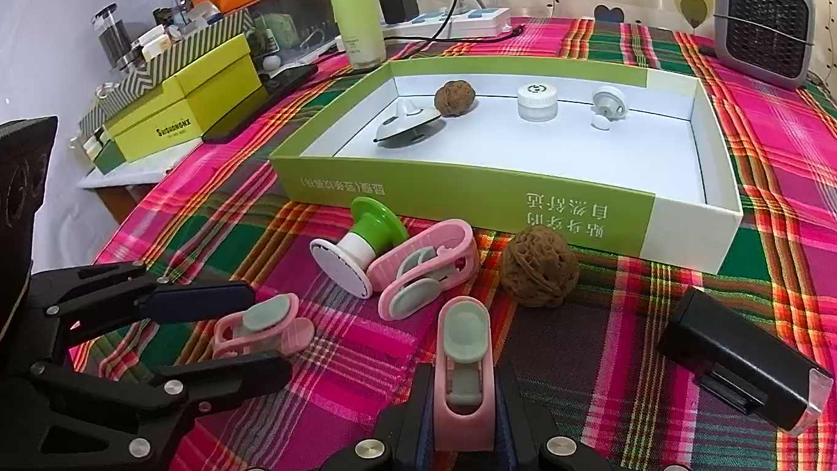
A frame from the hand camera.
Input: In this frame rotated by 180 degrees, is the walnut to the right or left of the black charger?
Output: Left.
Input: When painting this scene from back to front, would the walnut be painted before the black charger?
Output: No.
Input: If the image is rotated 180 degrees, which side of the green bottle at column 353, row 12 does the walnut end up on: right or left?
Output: Left.
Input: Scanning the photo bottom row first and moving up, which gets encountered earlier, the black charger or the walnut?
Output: The walnut.
